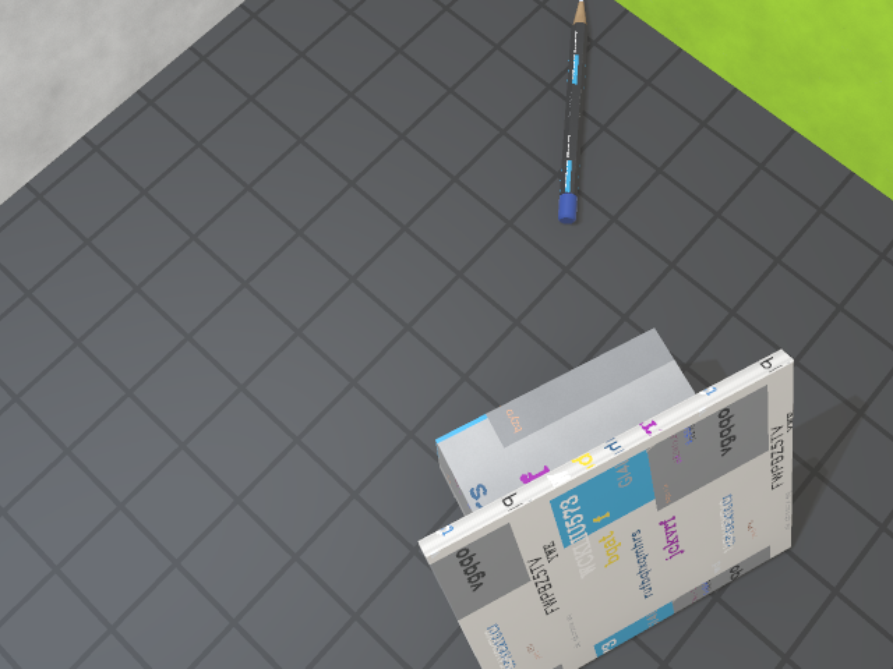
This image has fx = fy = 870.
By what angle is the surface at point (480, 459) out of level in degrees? 0
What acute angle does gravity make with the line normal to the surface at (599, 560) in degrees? 58
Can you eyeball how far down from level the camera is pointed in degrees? 72
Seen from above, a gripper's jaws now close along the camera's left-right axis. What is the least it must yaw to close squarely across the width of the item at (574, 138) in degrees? 9
